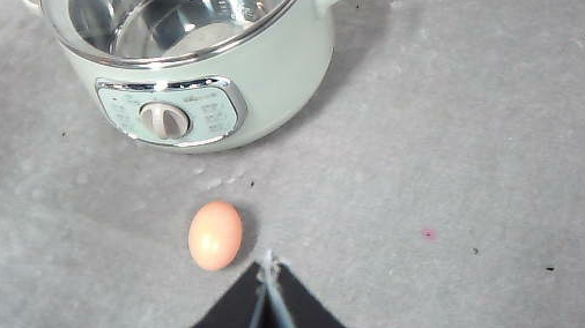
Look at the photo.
- Let me know whether the egg exceeds 2 cm in width. (Y/N)
= Y.
- Distance of the egg from the lens in cm? Digits only.
= 41.3
- Could you estimate how far the pot is from the camera in cm? Digits only.
= 41.7
